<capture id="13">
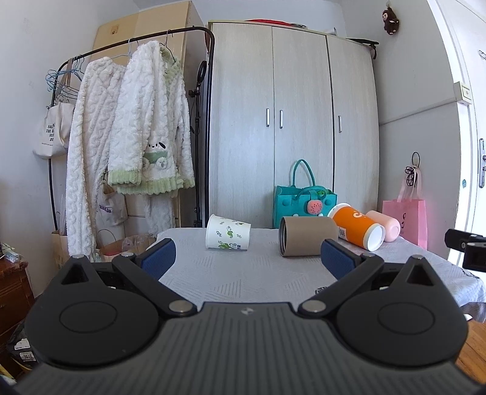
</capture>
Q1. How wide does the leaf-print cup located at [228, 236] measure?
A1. From the image, the width of the leaf-print cup located at [228, 236] is estimated at 0.058 m.

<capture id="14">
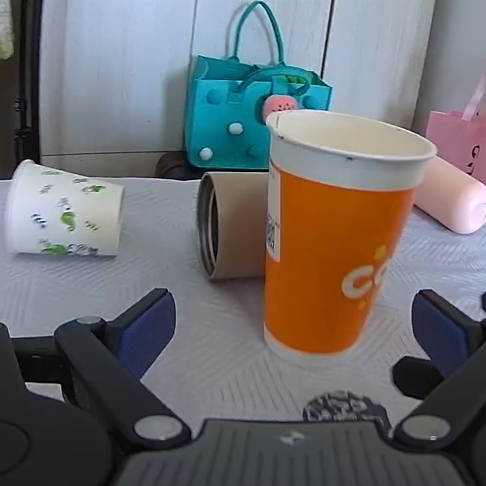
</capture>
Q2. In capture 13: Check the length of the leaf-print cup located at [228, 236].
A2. Measured along its longest side, the leaf-print cup located at [228, 236] is about 0.083 m.

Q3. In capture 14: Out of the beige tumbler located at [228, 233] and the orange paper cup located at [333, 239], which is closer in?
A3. From the camera's viewpoint, the closer of the beige tumbler located at [228, 233] and the orange paper cup located at [333, 239] is the orange paper cup.

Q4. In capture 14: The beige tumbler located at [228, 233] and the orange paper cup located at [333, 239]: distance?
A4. Going straight from the beige tumbler located at [228, 233] to the orange paper cup located at [333, 239] covers 0.095 m.

